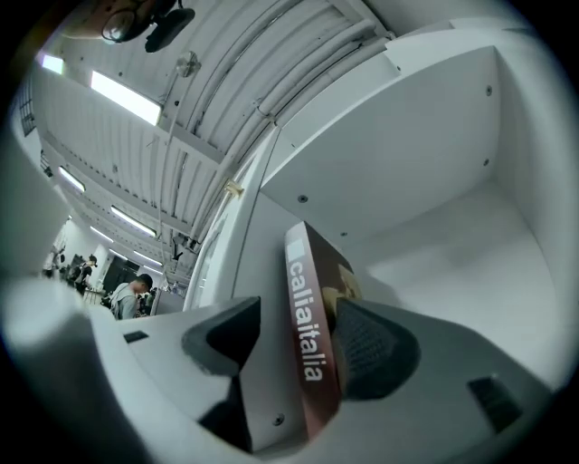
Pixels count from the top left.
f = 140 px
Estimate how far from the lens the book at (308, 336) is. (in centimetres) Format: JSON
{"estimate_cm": 8.4}
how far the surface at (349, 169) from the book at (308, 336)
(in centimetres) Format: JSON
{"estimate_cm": 17.6}
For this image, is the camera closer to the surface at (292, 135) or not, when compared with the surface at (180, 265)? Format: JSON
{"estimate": true}
